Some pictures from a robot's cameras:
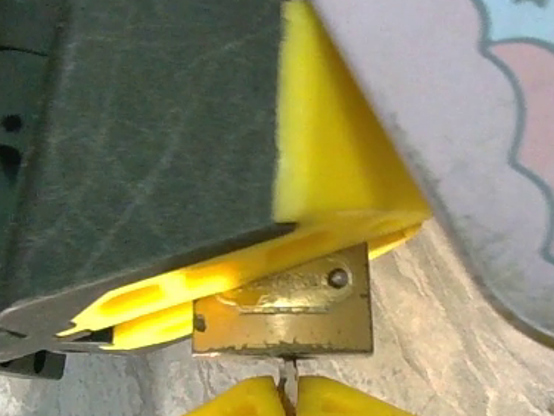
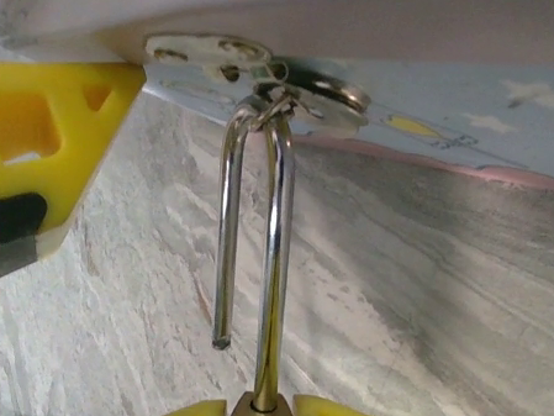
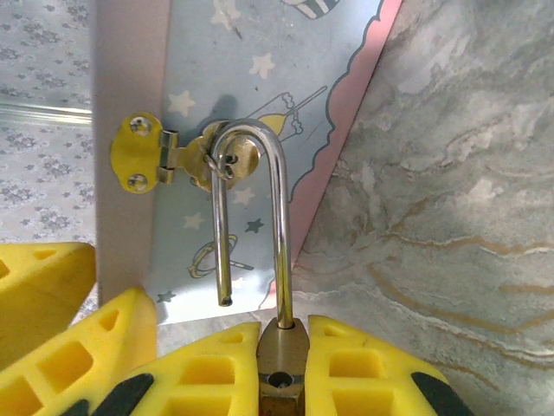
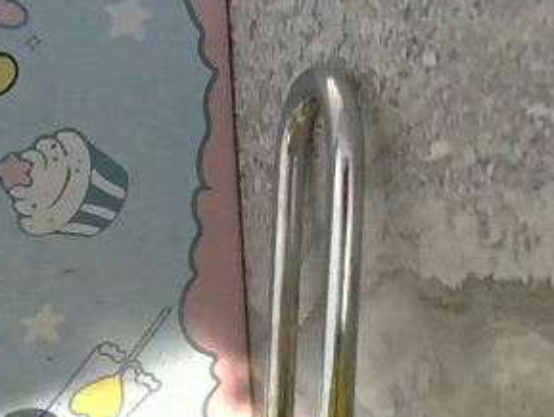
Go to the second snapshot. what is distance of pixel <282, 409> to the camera Pixel <282, 409> sits about 7.9 cm away.
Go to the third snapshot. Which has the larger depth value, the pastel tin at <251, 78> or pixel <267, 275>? Pixel <267, 275>, by depth.
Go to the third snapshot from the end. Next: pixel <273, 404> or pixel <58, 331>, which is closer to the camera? Pixel <273, 404>.
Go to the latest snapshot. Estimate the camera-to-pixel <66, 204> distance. The depth is 11.7 cm.
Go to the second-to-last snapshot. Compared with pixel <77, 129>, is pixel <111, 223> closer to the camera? Yes
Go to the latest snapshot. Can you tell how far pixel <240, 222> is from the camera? That's 13.3 cm.
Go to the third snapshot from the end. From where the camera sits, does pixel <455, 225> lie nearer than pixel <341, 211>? Yes
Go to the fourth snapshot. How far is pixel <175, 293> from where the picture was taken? It's 12.9 cm away.
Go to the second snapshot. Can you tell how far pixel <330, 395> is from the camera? Roughly 11.6 cm from the viewpoint.
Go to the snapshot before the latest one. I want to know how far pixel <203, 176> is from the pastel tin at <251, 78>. Around 2.9 cm.
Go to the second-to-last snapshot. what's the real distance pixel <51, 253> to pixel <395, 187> ~12.0 cm
